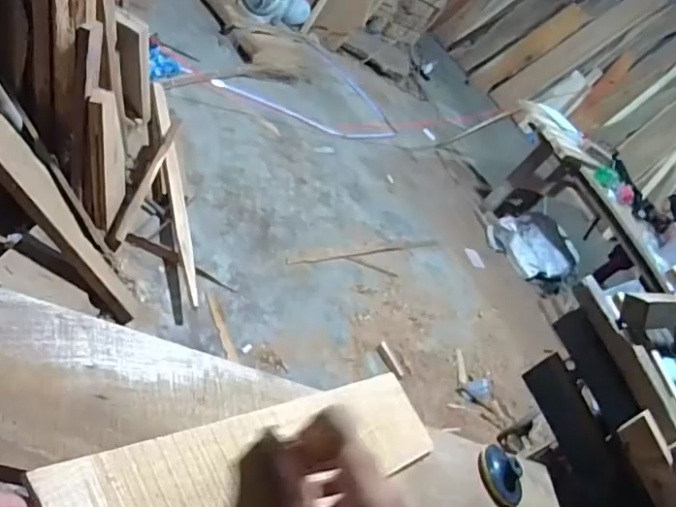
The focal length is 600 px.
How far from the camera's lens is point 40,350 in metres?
0.385

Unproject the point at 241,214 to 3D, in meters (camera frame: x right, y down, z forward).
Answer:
(-0.304, -0.126, 1.896)

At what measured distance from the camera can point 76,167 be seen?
1.401m

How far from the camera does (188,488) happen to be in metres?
0.385

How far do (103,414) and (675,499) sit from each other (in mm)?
895

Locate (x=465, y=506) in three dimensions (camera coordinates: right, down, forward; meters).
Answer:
(0.161, 0.285, 0.648)

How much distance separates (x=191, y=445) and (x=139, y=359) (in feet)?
0.275

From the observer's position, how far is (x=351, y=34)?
3.418 m

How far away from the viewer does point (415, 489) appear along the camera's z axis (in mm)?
604

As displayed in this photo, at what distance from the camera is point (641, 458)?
2.812ft

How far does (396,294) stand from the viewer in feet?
7.054

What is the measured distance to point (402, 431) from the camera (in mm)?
619

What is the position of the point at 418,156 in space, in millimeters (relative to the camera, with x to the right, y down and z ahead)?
(432, -511, 3102)

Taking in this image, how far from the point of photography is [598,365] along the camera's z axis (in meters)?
0.958
